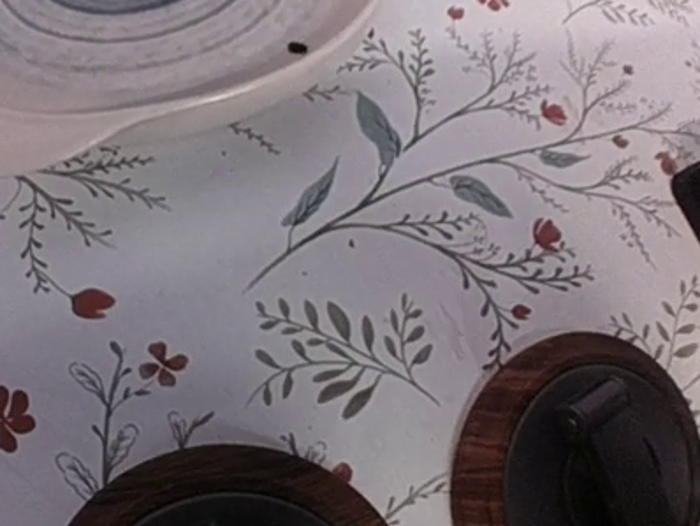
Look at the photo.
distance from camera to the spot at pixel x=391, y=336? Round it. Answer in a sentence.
The distance between the lens and the spot at pixel x=391, y=336 is 7 inches.
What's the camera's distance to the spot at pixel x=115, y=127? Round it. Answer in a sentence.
From the viewpoint of this photo, the spot at pixel x=115, y=127 is 6 inches away.
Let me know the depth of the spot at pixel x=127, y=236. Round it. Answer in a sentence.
The spot at pixel x=127, y=236 has a depth from the camera of 6 inches.
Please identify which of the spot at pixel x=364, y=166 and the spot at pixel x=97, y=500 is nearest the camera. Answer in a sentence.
Of the spot at pixel x=97, y=500 and the spot at pixel x=364, y=166, the one nearer the lens is the spot at pixel x=97, y=500.
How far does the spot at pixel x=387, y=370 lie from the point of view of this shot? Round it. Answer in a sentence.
In camera coordinates, the spot at pixel x=387, y=370 has a depth of 7 inches.
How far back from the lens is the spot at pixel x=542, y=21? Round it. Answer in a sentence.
From where the picture was taken, the spot at pixel x=542, y=21 is about 9 inches away.
